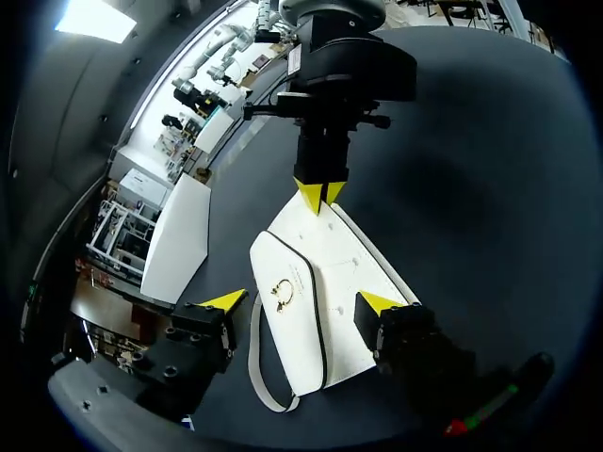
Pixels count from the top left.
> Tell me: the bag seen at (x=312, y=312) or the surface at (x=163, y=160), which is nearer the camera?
the bag seen at (x=312, y=312)
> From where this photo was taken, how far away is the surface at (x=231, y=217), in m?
about 0.497 meters
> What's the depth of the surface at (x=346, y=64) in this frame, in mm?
about 83 millimeters
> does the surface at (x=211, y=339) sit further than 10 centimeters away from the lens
nope
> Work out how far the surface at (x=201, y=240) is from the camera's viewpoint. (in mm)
about 528 millimeters
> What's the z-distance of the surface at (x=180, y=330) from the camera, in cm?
about 6.1 centimeters
